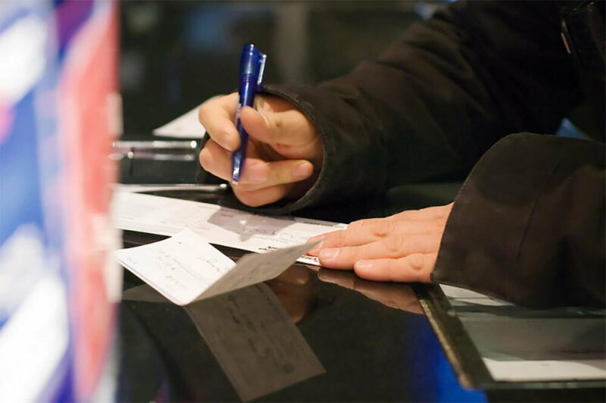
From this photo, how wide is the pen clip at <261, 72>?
0.5 cm

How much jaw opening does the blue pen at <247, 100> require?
1.2 cm

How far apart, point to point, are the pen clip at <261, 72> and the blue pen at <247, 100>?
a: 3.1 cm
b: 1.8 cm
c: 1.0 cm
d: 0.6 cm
a

